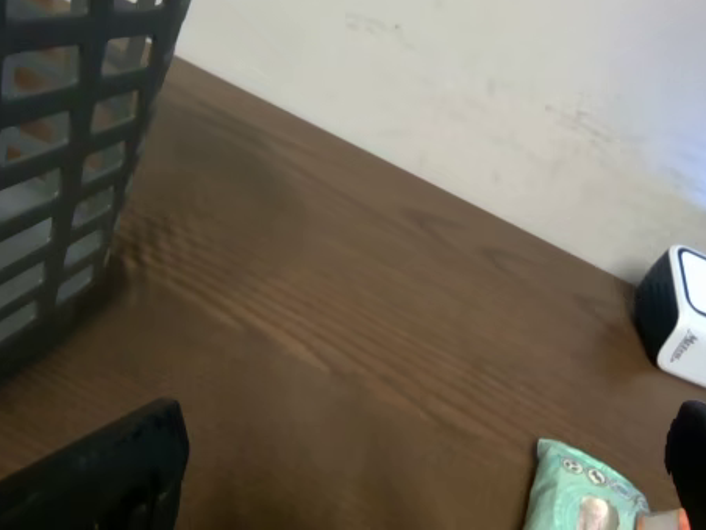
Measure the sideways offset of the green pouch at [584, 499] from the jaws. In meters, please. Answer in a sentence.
Lining my fingers up with the green pouch at [584, 499] takes a sideways move of 0.091 m to the right.
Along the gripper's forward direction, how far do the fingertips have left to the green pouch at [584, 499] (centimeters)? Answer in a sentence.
Depth-wise, along the approach, the green pouch at [584, 499] lies in front of the fingers by 12.2 cm.
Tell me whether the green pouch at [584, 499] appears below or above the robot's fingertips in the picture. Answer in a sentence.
In the picture, the green pouch at [584, 499] is below the robot's fingertips.
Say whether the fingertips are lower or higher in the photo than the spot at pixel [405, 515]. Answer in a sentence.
In the photo, the fingertips appear higher than the spot at pixel [405, 515].
